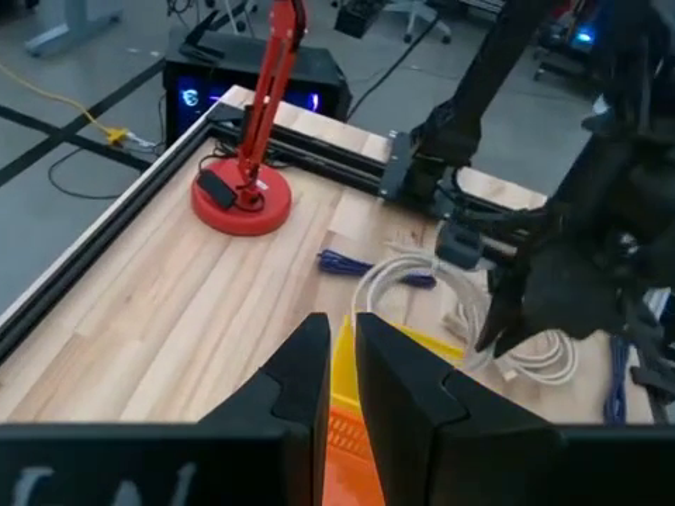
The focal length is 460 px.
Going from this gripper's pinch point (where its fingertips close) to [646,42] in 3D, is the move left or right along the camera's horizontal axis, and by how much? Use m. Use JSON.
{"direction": "right", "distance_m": 0.191}

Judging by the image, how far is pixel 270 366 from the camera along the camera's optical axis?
76mm

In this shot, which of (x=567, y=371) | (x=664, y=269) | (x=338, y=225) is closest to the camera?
(x=664, y=269)

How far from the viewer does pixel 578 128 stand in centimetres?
325.8

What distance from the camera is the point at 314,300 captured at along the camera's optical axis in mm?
591

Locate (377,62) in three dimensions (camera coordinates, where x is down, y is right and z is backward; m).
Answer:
(-1.348, 0.277, -3.254)

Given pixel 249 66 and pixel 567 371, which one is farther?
pixel 249 66

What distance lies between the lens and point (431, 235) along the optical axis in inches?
29.16

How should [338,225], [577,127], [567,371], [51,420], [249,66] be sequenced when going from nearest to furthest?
1. [51,420]
2. [567,371]
3. [338,225]
4. [249,66]
5. [577,127]

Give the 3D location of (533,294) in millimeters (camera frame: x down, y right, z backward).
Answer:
(31, 147, -353)

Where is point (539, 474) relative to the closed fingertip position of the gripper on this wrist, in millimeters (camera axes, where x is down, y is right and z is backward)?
(-1, 16, 70)

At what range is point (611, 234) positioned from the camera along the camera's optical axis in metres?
0.328

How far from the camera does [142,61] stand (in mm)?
2660

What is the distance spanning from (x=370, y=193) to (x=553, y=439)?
0.748 meters

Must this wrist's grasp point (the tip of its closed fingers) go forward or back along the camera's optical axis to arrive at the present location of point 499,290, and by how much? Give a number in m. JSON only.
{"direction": "forward", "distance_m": 0.277}

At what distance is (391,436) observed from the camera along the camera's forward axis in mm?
79

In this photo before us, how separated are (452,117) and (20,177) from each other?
1860 millimetres

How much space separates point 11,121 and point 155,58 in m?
0.996

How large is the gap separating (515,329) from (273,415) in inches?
15.08

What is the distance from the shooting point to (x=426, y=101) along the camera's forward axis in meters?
3.006

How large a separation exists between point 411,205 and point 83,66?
251.6 cm

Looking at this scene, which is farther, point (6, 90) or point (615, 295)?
point (6, 90)

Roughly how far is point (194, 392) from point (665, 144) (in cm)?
44.5

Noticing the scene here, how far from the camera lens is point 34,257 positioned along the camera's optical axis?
60.17 inches

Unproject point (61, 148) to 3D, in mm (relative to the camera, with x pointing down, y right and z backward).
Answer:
(-473, -1244, -1954)

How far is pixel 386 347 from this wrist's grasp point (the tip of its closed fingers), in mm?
25

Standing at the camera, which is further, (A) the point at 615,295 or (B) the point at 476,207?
(B) the point at 476,207
